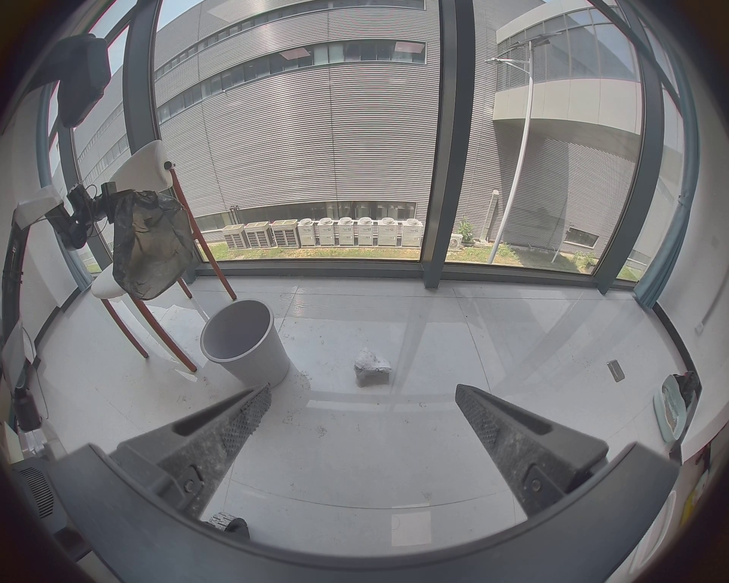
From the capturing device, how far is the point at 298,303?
0.878 m

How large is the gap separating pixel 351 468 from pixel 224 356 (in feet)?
1.621

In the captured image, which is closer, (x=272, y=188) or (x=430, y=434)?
(x=430, y=434)

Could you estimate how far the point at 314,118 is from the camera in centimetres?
61.7

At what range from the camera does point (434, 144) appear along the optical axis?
0.661 metres

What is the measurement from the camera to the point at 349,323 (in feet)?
2.581

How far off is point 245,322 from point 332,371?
33.3 cm

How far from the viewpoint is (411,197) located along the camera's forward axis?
819 millimetres

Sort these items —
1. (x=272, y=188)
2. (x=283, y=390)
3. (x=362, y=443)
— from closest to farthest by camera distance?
(x=362, y=443), (x=283, y=390), (x=272, y=188)

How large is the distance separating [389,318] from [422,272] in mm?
327

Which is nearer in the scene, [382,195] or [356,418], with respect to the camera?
[356,418]

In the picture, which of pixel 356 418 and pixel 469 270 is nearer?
pixel 356 418

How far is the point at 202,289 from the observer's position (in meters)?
0.962

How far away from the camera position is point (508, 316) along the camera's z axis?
2.560 ft

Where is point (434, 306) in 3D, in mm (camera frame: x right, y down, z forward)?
(314, 62, 846)

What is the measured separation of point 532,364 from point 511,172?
82.5 centimetres

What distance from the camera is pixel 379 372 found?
623mm

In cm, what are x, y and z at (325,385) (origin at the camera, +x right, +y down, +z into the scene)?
(-12.2, 30.1, 59.5)

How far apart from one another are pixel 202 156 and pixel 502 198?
1.481 meters

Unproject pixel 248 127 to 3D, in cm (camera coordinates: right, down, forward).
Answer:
(-50.1, -71.6, 62.3)

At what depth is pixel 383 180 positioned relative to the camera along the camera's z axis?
781mm

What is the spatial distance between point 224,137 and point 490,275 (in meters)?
1.497

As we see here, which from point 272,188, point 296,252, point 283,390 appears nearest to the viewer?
point 283,390
